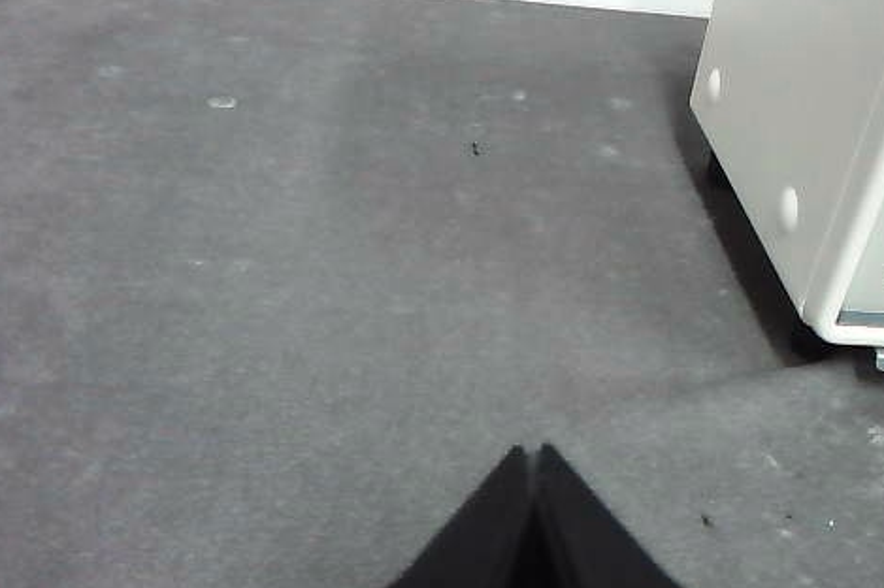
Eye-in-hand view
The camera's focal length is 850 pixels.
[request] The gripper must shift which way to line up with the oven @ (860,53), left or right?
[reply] Right, as far as I can tell.
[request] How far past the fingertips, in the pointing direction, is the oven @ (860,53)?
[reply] 0.18m along the approach axis.
